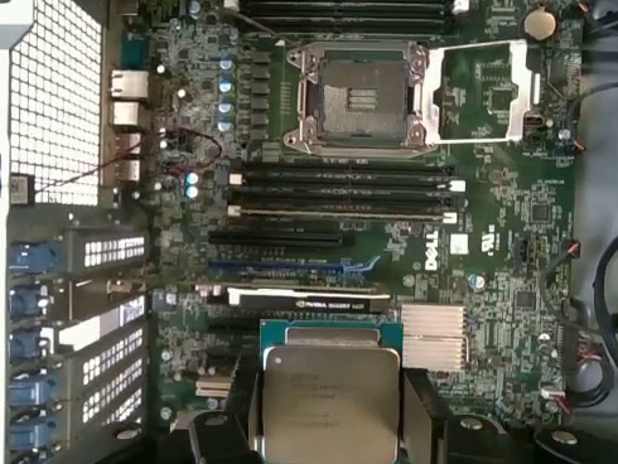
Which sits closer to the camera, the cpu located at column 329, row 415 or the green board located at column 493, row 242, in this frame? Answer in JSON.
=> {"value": "cpu"}
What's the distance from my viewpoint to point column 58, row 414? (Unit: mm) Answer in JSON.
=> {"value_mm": 235}
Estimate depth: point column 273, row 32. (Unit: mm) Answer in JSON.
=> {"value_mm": 335}
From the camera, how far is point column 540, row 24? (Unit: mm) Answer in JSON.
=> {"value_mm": 329}
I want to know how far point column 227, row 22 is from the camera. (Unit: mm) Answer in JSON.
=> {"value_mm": 331}
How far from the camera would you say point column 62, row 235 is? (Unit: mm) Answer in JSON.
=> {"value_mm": 235}
